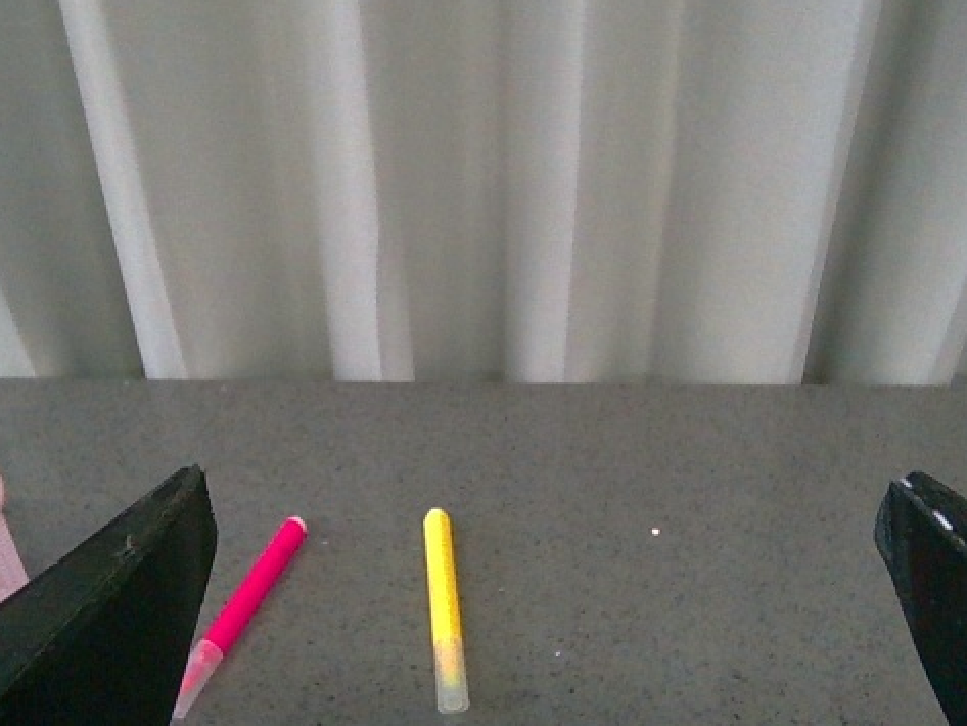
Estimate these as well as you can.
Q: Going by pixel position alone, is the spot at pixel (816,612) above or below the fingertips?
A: Below
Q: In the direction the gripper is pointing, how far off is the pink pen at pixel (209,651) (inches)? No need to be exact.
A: Roughly 8 in
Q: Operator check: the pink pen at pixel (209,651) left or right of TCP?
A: Left
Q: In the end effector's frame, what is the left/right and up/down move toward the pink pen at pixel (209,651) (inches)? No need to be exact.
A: 6 in to the left and 11 in down
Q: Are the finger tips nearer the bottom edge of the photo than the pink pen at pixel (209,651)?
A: No
